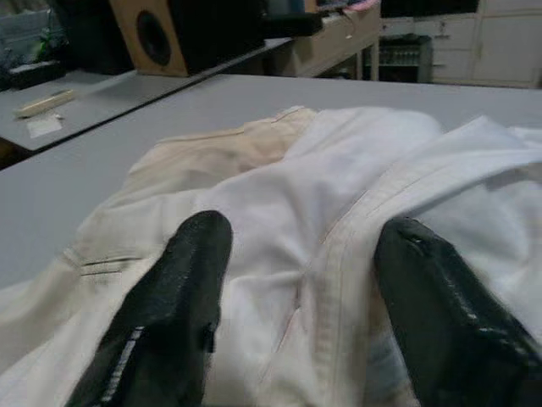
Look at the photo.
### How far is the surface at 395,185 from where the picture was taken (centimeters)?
11.2cm

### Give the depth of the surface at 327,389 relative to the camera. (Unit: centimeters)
9.4cm

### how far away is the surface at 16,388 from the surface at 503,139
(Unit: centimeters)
19.9cm

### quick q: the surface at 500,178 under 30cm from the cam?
Yes

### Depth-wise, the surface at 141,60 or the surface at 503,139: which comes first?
The surface at 503,139

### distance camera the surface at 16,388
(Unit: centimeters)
12.8cm

